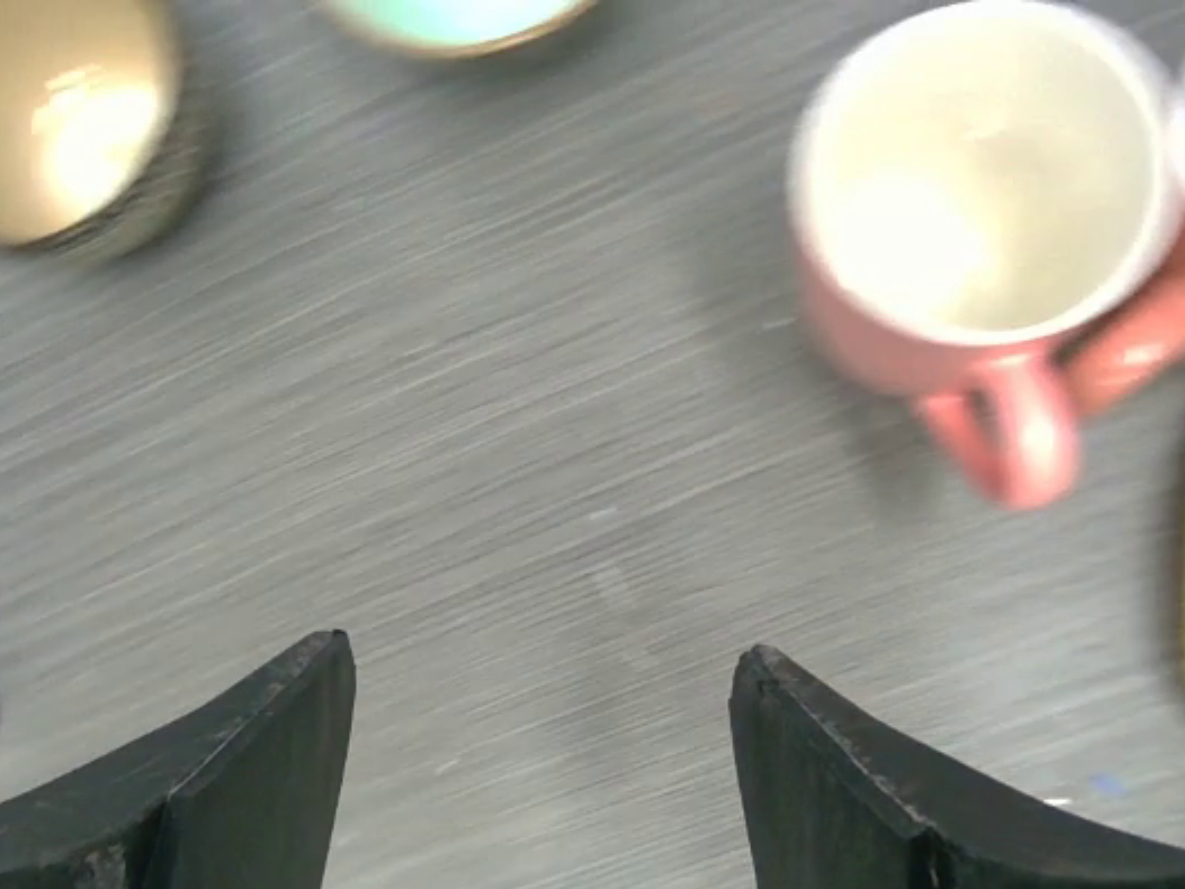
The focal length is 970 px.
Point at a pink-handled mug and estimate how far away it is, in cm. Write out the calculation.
Pixel: (986, 195)
Edge pixels: (792, 154), (1129, 293)
Size in pixels = √((1129 - 792)² + (293 - 154)²) = 365 px
Real size ≈ 8.2 cm
Distance from the camera = focal length × real size / size in pixels = 970 × 8.2 / 365 = 21.8 cm
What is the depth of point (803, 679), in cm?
12.6
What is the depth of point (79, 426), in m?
0.378
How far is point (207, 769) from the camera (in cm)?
9.3
